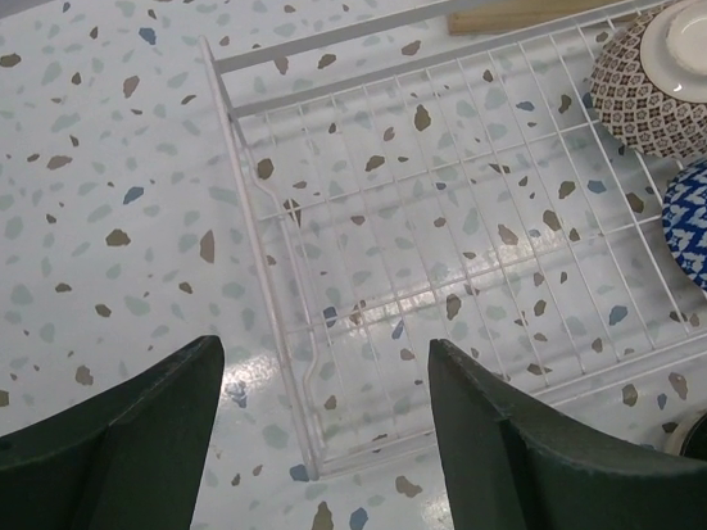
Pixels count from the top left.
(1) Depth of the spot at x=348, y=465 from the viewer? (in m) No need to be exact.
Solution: approx. 0.36m
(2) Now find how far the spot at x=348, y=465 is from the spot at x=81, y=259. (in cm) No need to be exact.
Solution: approx. 26cm
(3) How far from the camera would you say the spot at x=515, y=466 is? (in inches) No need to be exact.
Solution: approx. 3in
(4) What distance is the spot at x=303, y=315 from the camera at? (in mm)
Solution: approx. 386mm
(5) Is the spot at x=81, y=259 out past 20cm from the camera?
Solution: yes
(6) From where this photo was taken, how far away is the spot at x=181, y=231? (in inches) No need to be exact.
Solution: approx. 16in
